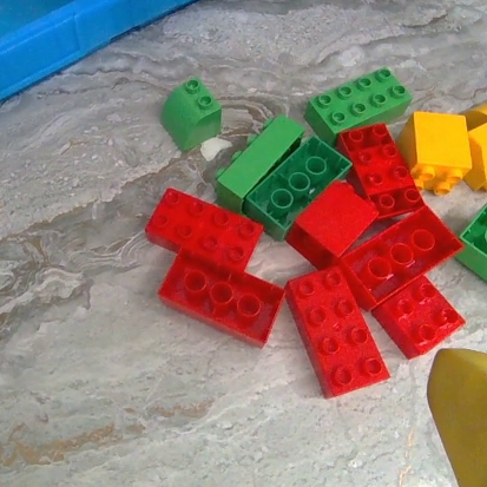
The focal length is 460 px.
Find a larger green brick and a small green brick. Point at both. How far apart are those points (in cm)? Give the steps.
Larger green brick: at (281, 136), depth ~ 28.4 cm
Small green brick: at (191, 112), depth ~ 30.1 cm
Gap in the image plane ~ 5.8 cm
Depth gap = 30.1 - 28.4 = 1.7 cm
Distance = sqrt(gap in the image plane**2 + depth gap**2) = sqrt(5.8**2 + 1.7**2) = 6.0 cm
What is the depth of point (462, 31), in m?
0.359
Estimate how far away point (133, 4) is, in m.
0.329
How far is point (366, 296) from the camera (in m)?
0.257
